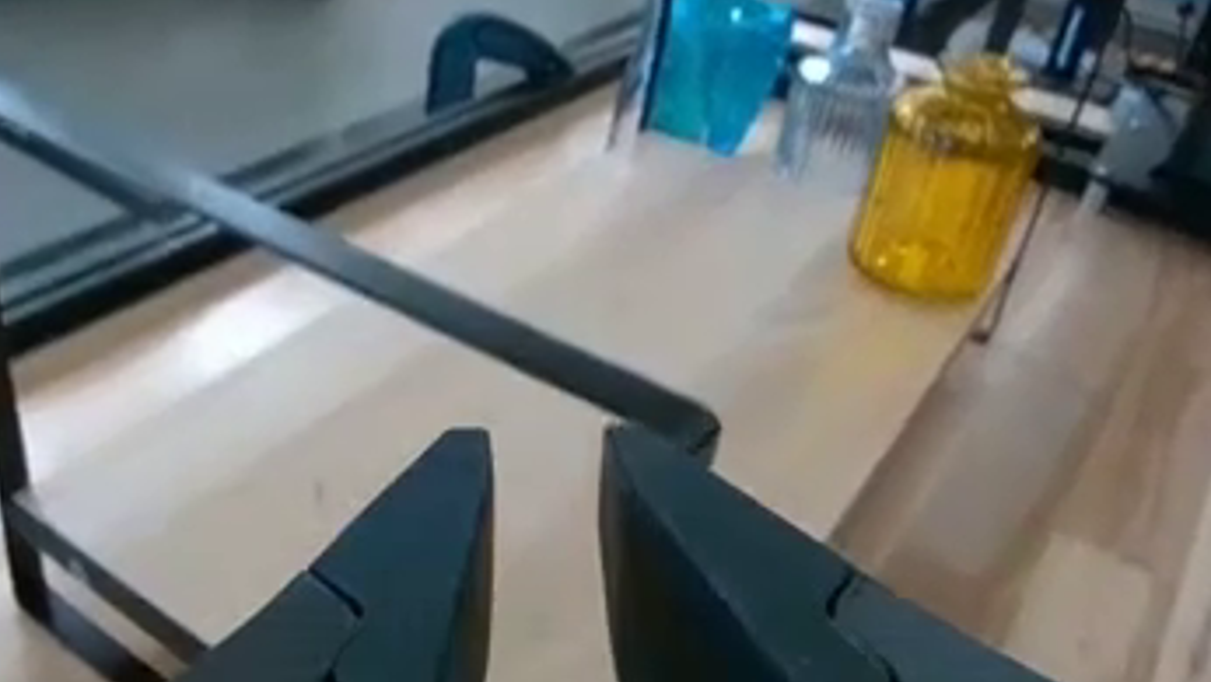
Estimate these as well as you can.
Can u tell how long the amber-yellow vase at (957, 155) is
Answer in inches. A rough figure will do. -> 4 inches
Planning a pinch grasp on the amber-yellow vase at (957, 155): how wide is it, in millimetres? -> 59 millimetres
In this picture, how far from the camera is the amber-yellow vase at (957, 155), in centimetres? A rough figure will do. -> 44 centimetres
